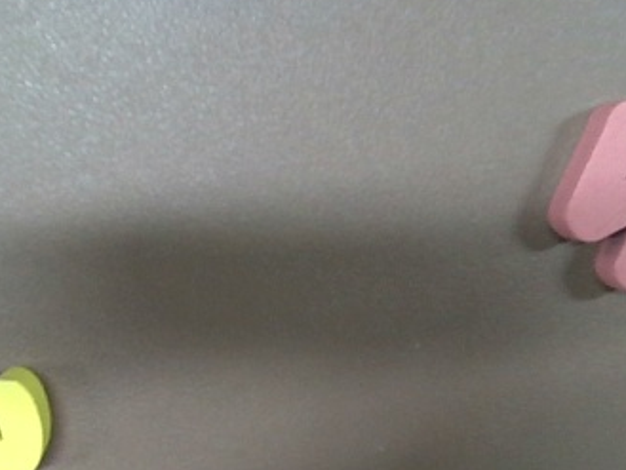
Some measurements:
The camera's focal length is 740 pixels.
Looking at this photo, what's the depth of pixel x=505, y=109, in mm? 139 millimetres
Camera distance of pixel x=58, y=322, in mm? 131 millimetres
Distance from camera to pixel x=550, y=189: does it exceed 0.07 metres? Yes
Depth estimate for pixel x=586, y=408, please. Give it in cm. 14.8 centimetres
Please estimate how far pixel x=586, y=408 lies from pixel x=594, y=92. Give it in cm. 6.1 centimetres
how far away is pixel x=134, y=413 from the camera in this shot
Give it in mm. 135 millimetres
